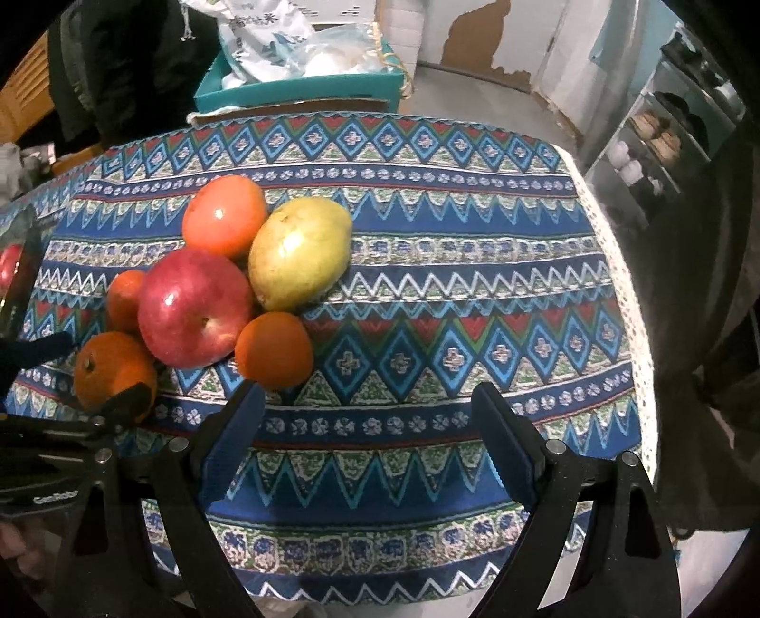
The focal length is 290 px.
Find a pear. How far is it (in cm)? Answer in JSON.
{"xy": [299, 254], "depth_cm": 15.4}
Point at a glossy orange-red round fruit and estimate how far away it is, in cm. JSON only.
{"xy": [122, 299], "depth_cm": 14.5}
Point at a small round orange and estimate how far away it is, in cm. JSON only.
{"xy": [273, 351], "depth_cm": 14.5}
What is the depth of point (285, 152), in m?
0.24
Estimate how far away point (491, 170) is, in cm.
25.4
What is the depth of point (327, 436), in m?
0.16
